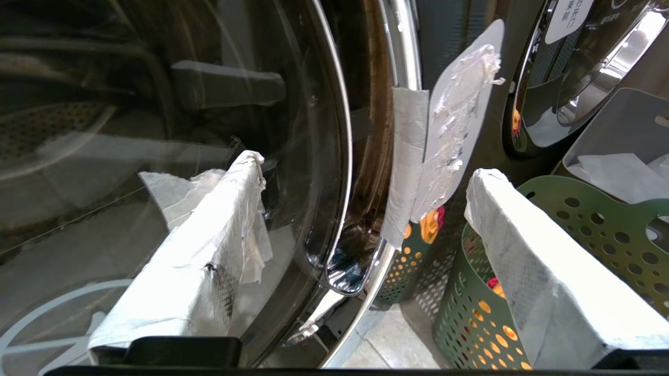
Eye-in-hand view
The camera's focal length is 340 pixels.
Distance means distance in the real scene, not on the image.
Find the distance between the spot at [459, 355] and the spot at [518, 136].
Roughly 34.0 cm.
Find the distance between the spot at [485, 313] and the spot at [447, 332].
Roughly 13.4 cm.
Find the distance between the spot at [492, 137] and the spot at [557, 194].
Roughly 19.1 cm.
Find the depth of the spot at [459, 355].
Roughly 51.6 cm.
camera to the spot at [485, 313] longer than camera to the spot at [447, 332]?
No.
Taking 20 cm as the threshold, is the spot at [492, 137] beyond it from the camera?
Yes.
